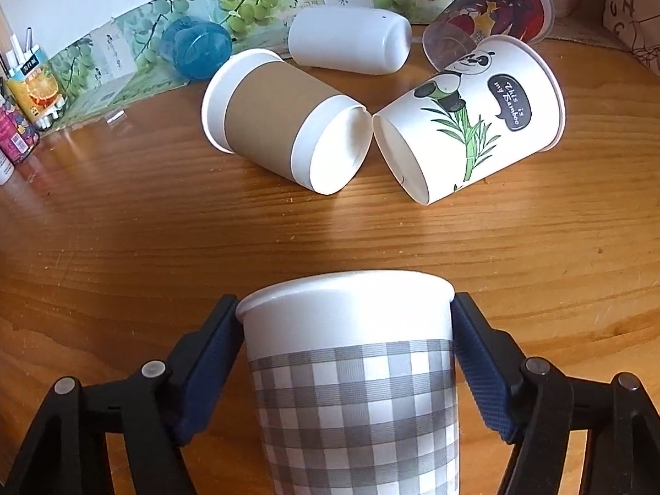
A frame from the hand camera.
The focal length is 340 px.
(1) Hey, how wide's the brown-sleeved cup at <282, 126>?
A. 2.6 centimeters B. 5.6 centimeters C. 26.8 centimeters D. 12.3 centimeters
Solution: B
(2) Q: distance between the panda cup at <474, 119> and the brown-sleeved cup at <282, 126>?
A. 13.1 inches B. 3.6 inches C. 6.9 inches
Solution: B
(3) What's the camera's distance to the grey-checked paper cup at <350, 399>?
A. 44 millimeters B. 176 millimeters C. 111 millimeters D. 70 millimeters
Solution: D
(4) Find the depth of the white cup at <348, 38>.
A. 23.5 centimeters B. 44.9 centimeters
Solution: A
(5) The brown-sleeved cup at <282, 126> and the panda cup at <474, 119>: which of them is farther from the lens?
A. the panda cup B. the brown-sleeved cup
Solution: B
